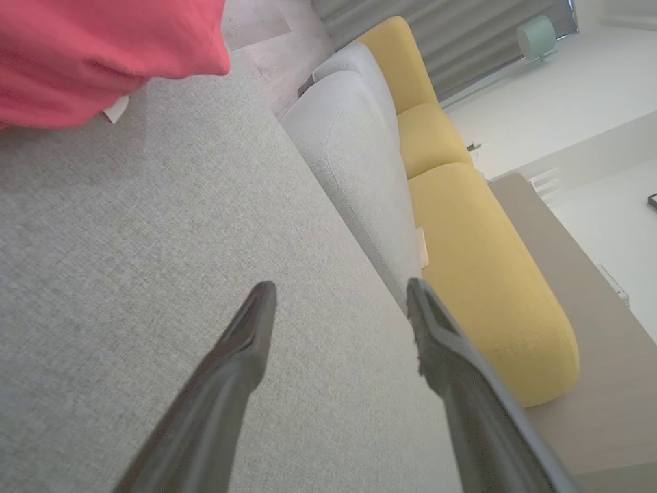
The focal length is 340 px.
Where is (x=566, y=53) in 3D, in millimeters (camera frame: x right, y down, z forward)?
(2082, -1693, 2841)

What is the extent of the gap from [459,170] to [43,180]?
165.6 cm

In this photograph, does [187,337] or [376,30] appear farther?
[376,30]

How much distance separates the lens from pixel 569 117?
6.635ft

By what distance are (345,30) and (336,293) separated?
371.4 centimetres

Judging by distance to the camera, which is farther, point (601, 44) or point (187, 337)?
point (601, 44)

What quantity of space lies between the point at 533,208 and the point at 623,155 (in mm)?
733

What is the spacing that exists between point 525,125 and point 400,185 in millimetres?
1623

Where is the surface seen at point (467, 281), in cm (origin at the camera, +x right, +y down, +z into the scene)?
(42.2, 10.5, 99.8)

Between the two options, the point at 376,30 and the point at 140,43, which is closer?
the point at 140,43

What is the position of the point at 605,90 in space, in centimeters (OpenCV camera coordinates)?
(176.7, -100.3, 204.7)

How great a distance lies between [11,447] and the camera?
0.106m

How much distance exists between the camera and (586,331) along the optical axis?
100.4 cm

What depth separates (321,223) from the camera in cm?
37.8

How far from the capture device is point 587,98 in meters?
2.075

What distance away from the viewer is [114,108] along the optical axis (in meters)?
0.183

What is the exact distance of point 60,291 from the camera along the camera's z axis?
133 mm

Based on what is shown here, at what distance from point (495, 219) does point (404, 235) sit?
1.661 ft

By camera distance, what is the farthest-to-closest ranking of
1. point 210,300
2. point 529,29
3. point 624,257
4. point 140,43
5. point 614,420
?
1. point 529,29
2. point 624,257
3. point 614,420
4. point 210,300
5. point 140,43

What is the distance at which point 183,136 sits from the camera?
227 mm

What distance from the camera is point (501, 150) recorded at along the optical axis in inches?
84.00

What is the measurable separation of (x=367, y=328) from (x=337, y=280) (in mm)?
67

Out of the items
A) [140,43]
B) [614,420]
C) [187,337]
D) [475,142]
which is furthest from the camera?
[475,142]
